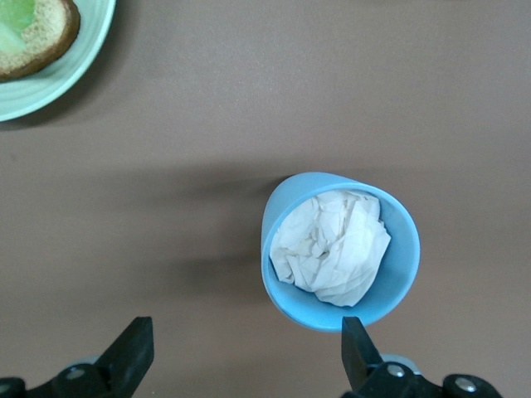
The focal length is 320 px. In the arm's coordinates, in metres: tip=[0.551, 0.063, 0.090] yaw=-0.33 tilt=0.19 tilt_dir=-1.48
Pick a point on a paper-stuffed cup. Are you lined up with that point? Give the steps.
Paper-stuffed cup: at (299, 304)
Going straight down, the gripper lands at: (245, 247)
Offset right in the image ≈ 0.029 m
Offset up in the image ≈ 0.001 m
Image right, in the arm's axes = (cos(yaw), sin(yaw)) = (cos(-0.33), sin(-0.33)) = (0.946, -0.324)
Image up, in the arm's axes = (-sin(yaw), cos(yaw)) = (0.324, 0.946)
Move = offset right × image right + offset up × image up = 0.029 × (0.946, -0.324) + 0.001 × (0.324, 0.946) = (0.028, -0.008) m
New position = tip + move = (0.551, 0.063) + (0.028, -0.008) = (0.579, 0.055) m
Distance to move = √(0.028² + (-0.008)²) = 0.029 m
Lined up (within 0.02 m)? 0.029 ≥ 0.02, so no
